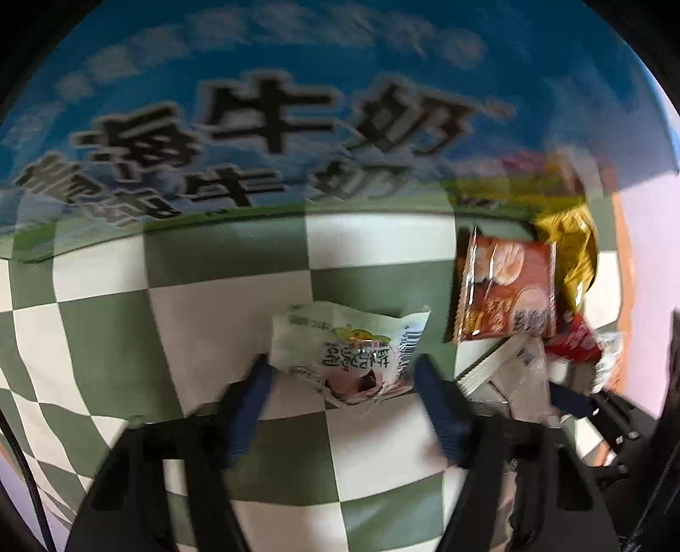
Estimate the distance from the camera to the surface at (x=408, y=444). (Unit: centimeters)
around 13.4 cm

Can you measure the surface at (x=408, y=444) to the surface at (x=331, y=291), in centimeters?
around 10.4 cm

Which has the larger distance to the camera, the surface at (x=296, y=306) or the surface at (x=556, y=275)?
the surface at (x=556, y=275)

From this vantage point, how far off is the surface at (x=327, y=381), in centimeters?
around 10.8 cm

Say the depth of the surface at (x=359, y=305). (Unit: centimeters)
around 12.0 cm

Roughly how far is the surface at (x=327, y=381) from the surface at (x=296, y=306) in the actual scene, in centimeters?
around 3.5 cm

